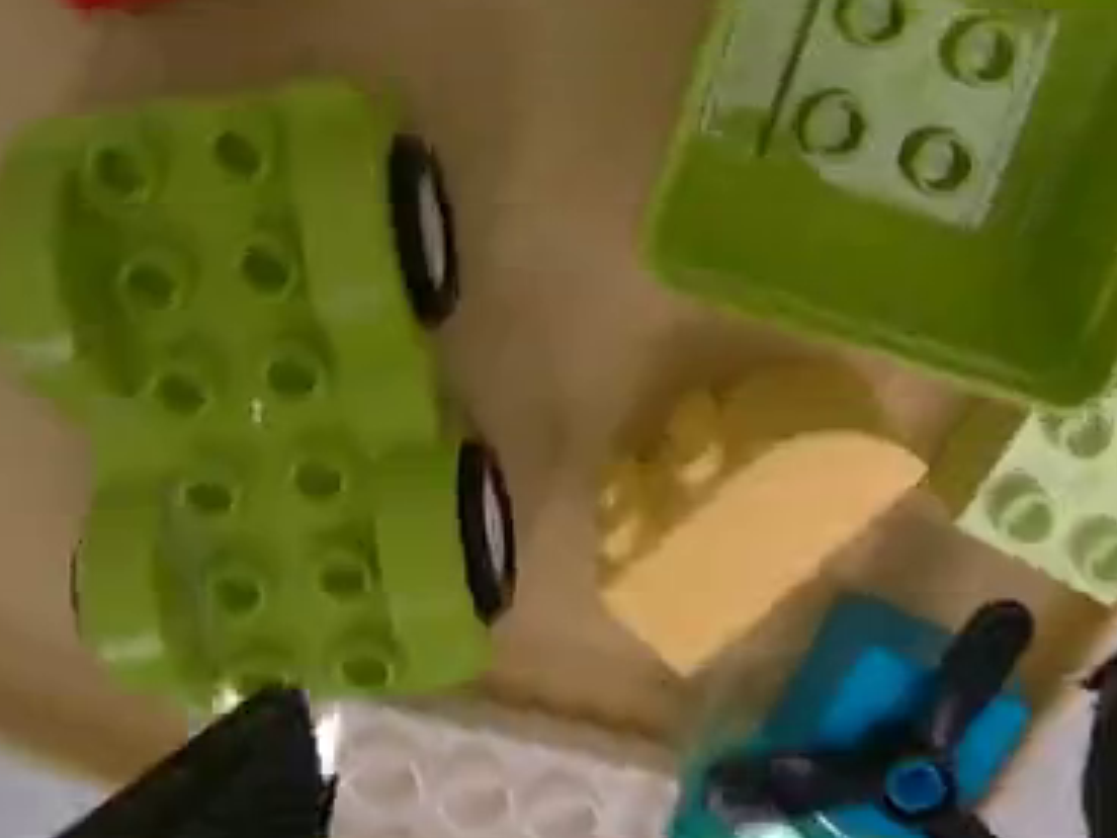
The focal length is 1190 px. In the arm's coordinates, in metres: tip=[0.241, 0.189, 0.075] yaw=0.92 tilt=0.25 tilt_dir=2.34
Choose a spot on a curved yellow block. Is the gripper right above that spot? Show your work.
Curved yellow block: pixel (766, 475)
Spot straight below the gripper: (681, 423)
Offset right in the picture ≈ 0.012 m
Offset up in the picture ≈ -0.004 m
Picture right, in the arm's axes = (cos(yaw), sin(yaw)) = (cos(0.92), sin(0.92)) = (0.606, 0.796)
Picture up, in the arm's axes = (-sin(yaw), cos(yaw)) = (-0.796, 0.606)
Move = offset right · picture right + offset up · picture up = 0.012 · (0.606, 0.796) + (-0.004) · (-0.796, 0.606) = (0.010, 0.007) m
Goal = tip + move = (0.241, 0.189) + (0.010, 0.007) = (0.251, 0.196) m
Distance to move = √(0.010² + 0.007²) = 0.012 m
Lined up (within 0.02 m)? 0.012 < 0.02, so yes
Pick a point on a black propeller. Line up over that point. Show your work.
Black propeller: pixel (899, 772)
Spot straight below the gripper: (681, 423)
Offset right in the picture ≈ 0.034 m
Offset up in the picture ≈ -0.058 m
Picture right, in the arm's axes = (cos(yaw), sin(yaw)) = (cos(0.92), sin(0.92)) = (0.606, 0.796)
Picture up, in the arm's axes = (-sin(yaw), cos(yaw)) = (-0.796, 0.606)
Move = offset right · picture right + offset up · picture up = 0.034 · (0.606, 0.796) + (-0.058) · (-0.796, 0.606) = (0.067, -0.008) m
Goal = tip + move = (0.241, 0.189) + (0.067, -0.008) = (0.308, 0.181) m
Distance to move = √(0.067² + (-0.008)²) = 0.067 m
Lined up already (within 0.02 m)? 0.067 ≥ 0.02, so no
